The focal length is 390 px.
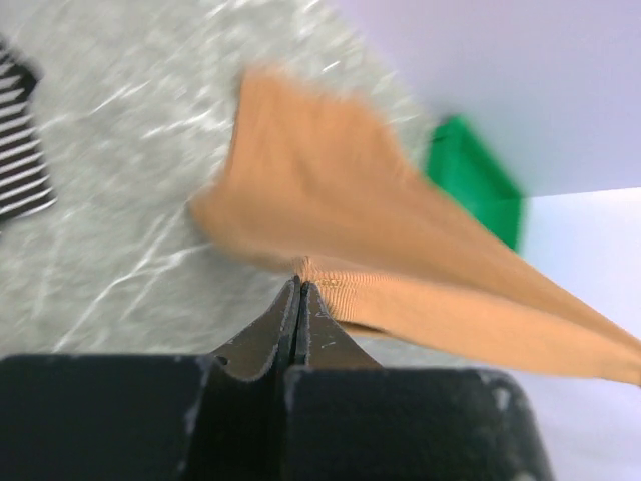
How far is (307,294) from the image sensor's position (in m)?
0.13

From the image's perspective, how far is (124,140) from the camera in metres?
0.39

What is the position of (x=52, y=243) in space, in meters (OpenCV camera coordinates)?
(-0.239, 0.000, 0.349)

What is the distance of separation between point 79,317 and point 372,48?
584 millimetres

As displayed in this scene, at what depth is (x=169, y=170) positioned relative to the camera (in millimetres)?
423

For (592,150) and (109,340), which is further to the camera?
(592,150)

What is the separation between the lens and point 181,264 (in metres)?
0.43

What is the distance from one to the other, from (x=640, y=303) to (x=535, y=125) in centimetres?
39.2

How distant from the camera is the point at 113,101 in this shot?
0.39m

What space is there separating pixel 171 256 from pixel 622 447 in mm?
808

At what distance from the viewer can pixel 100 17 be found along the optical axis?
0.38 m

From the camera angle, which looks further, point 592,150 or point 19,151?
point 592,150

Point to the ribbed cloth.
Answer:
(331,191)

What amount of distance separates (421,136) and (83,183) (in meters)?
0.60

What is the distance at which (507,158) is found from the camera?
0.84m

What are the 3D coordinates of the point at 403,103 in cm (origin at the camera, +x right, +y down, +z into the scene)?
(15.5, -25.7, 72.0)

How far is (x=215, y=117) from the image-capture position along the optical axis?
46.1 cm

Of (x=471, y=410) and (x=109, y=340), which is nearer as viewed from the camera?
(x=471, y=410)
